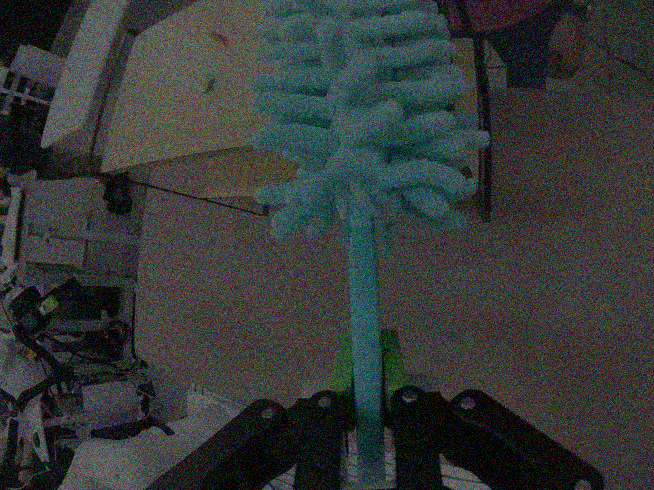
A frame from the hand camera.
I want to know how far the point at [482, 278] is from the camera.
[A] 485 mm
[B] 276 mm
A
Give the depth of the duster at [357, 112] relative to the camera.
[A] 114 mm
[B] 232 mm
A
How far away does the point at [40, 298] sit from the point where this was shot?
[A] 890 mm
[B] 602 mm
B
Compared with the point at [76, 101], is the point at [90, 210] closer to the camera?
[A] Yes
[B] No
B
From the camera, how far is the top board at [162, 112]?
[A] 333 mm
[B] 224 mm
A
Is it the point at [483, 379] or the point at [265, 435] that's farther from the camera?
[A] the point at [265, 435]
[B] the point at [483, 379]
B
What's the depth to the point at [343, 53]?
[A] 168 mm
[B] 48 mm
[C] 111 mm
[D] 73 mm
C
